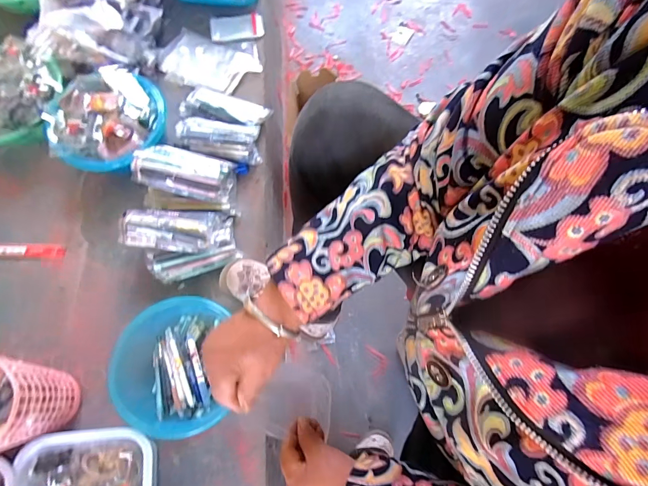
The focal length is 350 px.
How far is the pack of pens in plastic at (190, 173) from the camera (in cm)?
68.4
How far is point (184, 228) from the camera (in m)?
0.64
